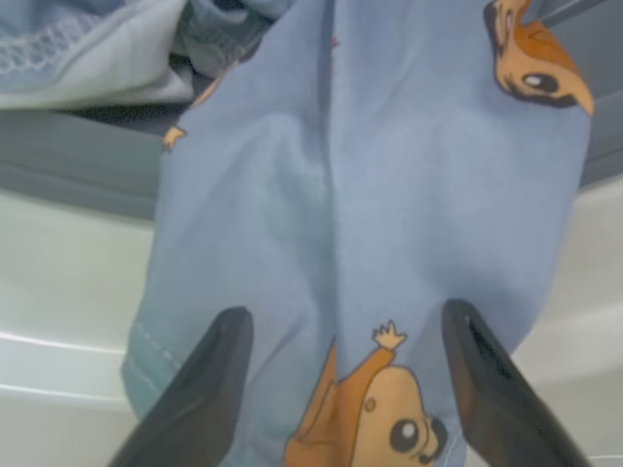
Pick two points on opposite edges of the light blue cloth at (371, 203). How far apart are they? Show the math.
Actual size ≈ 8.3 cm
Opposite edges: (167, 147), (555, 254)
Size in the image = √((555 - 167)² + (254 - 147)²) = 402 px
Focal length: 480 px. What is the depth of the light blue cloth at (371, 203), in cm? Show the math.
Distance from the camera = focal length × actual size / size in the image = 480 × 8.3 / 402 = 9.9 cm
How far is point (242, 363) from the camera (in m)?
0.089
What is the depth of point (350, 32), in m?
0.104
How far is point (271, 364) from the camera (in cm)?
10.0
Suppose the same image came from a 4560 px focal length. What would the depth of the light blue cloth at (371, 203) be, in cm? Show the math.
Distance from the camera = focal length × actual size / size in the image = 4560 × 8.3 / 402 = 94.1 cm
